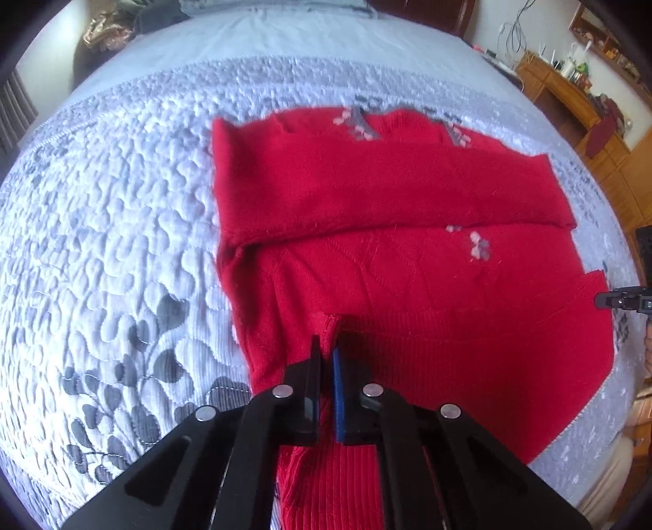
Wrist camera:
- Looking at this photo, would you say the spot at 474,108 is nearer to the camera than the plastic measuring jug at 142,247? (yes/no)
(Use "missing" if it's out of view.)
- missing
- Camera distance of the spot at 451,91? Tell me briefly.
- I'd estimate 37.1cm.
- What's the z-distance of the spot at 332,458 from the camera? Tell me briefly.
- Somewhere near 11.0cm.
